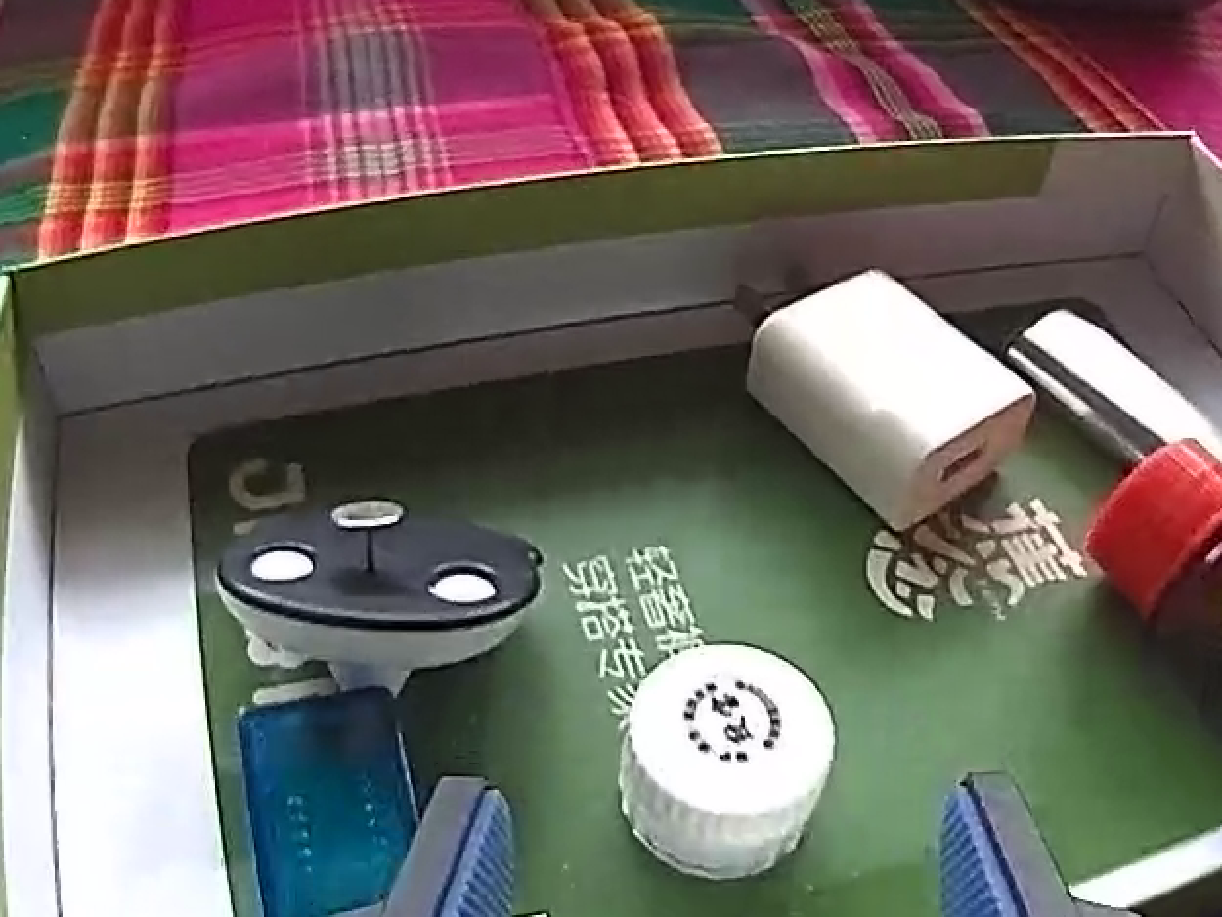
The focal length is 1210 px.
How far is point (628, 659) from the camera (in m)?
0.182
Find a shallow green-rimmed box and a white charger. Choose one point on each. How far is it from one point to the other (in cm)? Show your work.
Shallow green-rimmed box: pixel (94, 665), depth ≈ 16.8 cm
White charger: pixel (867, 374), depth ≈ 20.0 cm
Offset across the image ≈ 13.0 cm
Depth offset = 20.0 − 16.8 = 3.2 cm
Straight-line distance = √(offset across the image² + depth offset²) = √(13.0² + 3.2²) = 13.4 cm
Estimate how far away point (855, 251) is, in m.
0.237
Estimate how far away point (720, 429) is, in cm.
21.6
